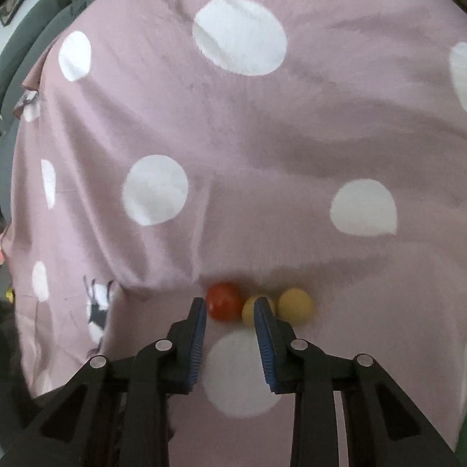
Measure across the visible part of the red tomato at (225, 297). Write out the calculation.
Actual span ≈ 3.0 cm
Opposite edges: (225, 282), (225, 320)
Apparent span = 320 - 282 = 38 px
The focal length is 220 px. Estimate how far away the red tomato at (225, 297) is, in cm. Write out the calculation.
Depth = focal length · actual span / apparent span = 220 · 3.0 / 38 = 17.4 cm
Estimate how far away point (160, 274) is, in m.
0.184
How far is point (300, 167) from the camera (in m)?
0.177
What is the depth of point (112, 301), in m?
0.186
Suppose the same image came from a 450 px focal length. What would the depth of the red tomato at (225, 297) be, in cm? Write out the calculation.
Depth = focal length · actual span / apparent span = 450 · 3.0 / 38 = 35.5 cm
